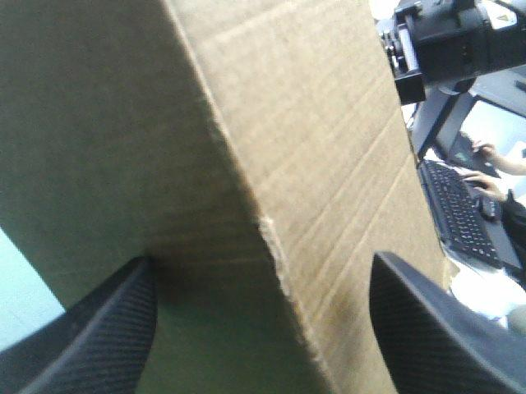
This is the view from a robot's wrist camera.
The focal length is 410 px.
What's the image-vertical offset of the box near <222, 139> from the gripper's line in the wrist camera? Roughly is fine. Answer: Approximately 5cm up.
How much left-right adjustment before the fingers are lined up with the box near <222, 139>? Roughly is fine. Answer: Roughly 1cm to the left for the box near <222, 139>.
